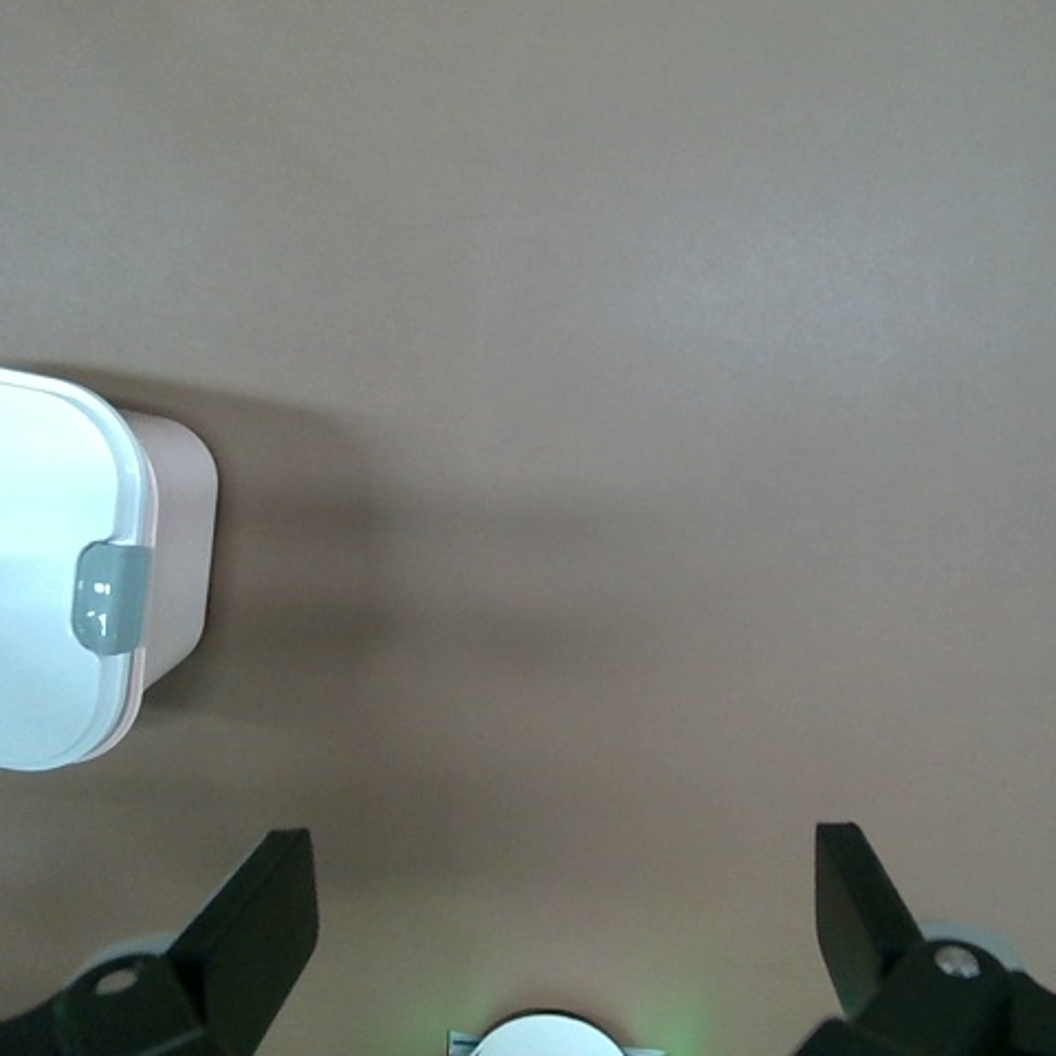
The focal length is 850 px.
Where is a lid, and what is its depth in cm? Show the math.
Position in the image: (34, 485)
Endpoints: (35, 377), (35, 768)
Apparent size = 768 − 377 = 391 px
Physical size ≈ 24.1 cm
Distance = focal length × physical size / apparent size = 850 × 24.1 / 391 = 52.4 cm
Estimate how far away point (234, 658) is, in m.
0.673
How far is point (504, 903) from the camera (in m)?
0.700
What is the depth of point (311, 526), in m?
0.652
